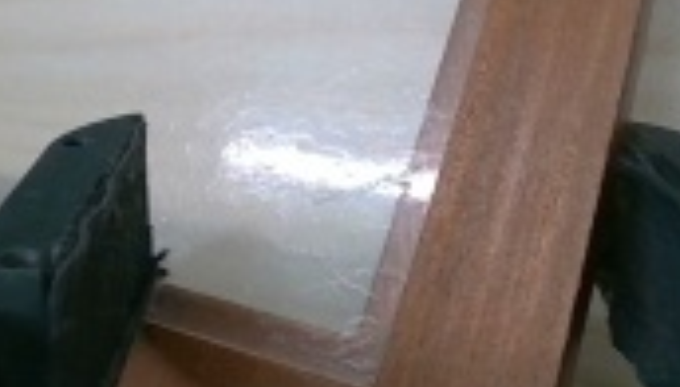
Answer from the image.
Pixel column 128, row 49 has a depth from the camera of 7.3in.
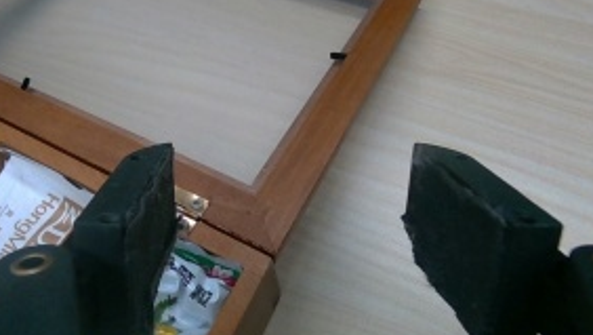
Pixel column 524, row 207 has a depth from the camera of 3.0in.
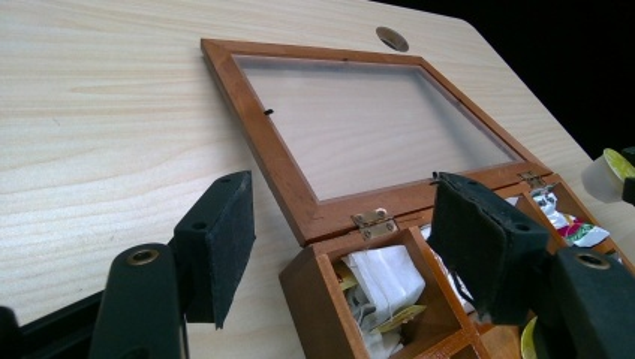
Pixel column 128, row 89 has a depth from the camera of 8.7in.
